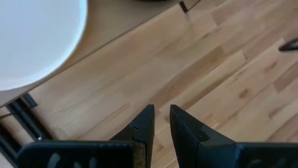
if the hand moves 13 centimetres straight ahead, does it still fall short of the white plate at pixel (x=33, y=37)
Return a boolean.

False

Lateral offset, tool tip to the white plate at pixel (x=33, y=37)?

Left: 145 millimetres.

